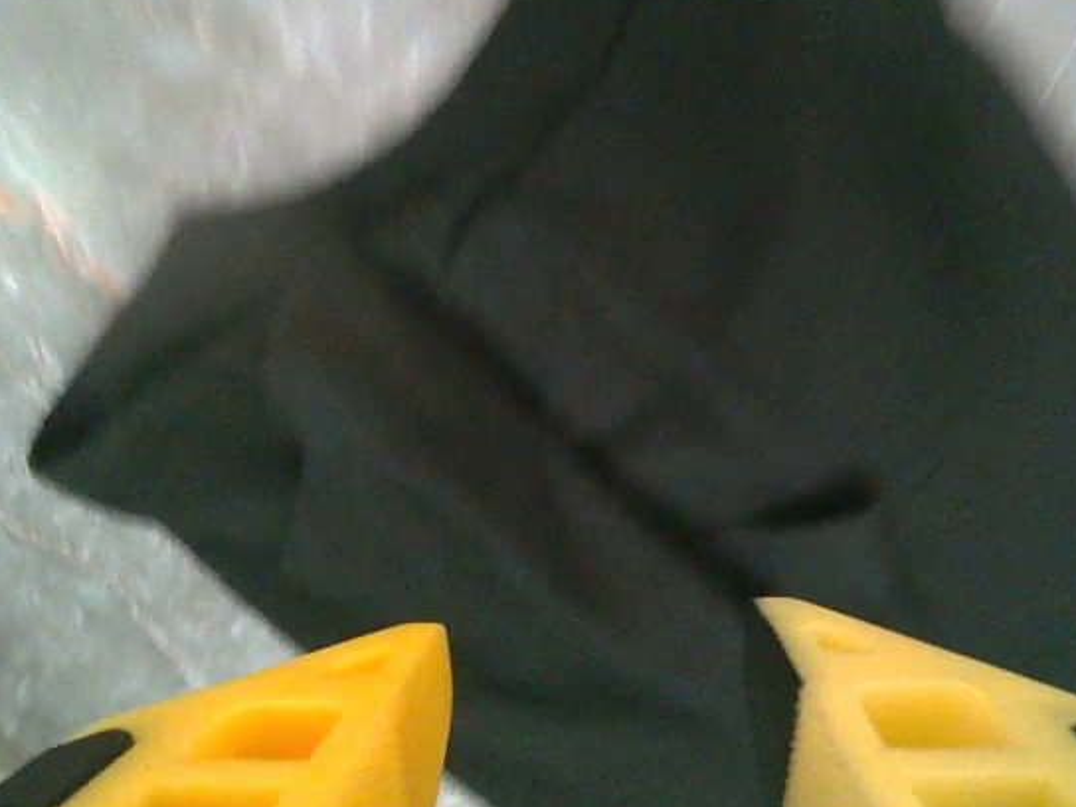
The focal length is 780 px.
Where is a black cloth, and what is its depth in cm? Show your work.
Pixel: (728, 301)
Edges: (457, 703), (1067, 184)
Size in the image = √((1067 - 457)² + (703 - 184)²) = 801 px
Real size ≈ 21.7 cm
Depth = focal length · real size / size in the image = 780 · 21.7 / 801 = 21.1 cm
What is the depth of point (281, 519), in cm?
20.9
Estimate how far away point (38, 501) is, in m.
0.207
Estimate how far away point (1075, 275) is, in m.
0.204
